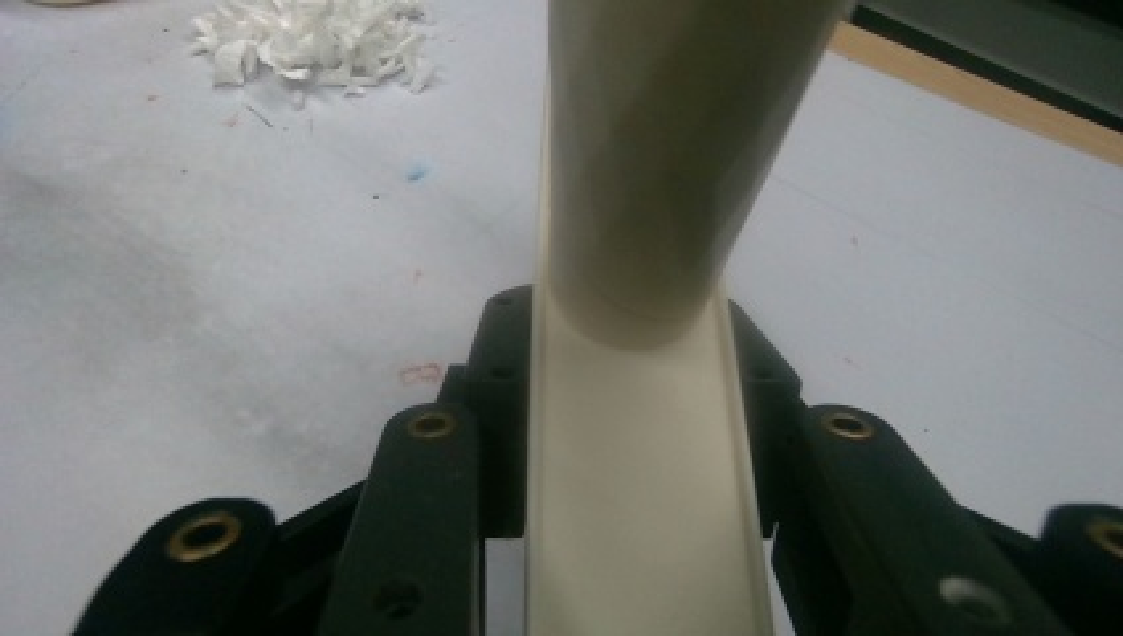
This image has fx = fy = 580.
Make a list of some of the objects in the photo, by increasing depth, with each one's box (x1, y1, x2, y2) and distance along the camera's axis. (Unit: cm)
1. white cylinder: [548, 0, 850, 344], 7.3 cm
2. white shredded paper pile: [193, 0, 434, 101], 28.7 cm

